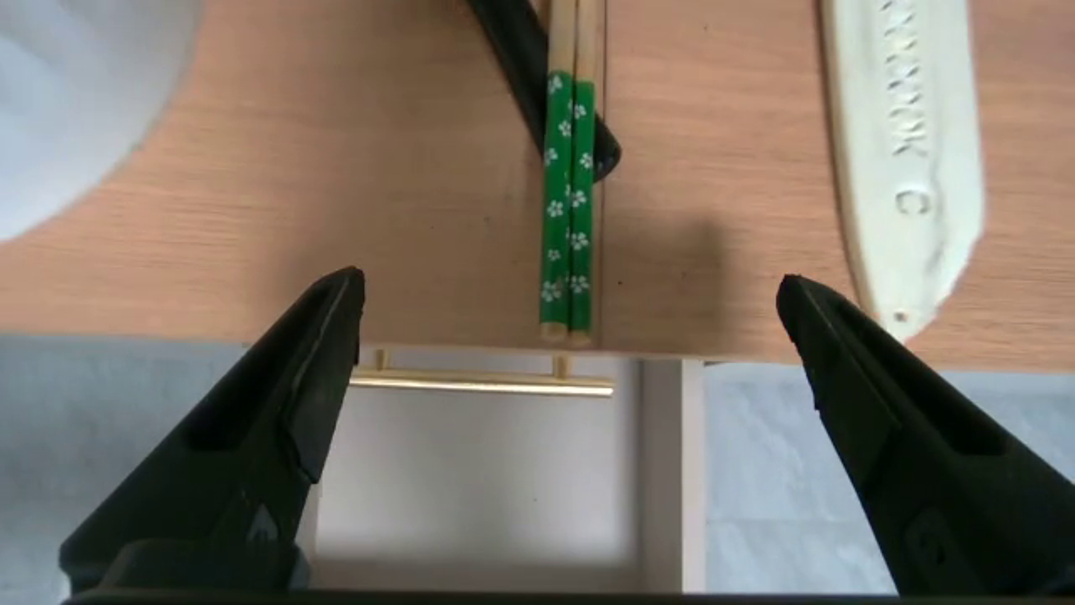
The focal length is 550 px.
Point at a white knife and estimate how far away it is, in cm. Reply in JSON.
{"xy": [904, 152], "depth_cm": 19.7}
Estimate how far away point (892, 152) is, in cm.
19.8
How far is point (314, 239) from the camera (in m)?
0.185
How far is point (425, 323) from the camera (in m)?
0.182
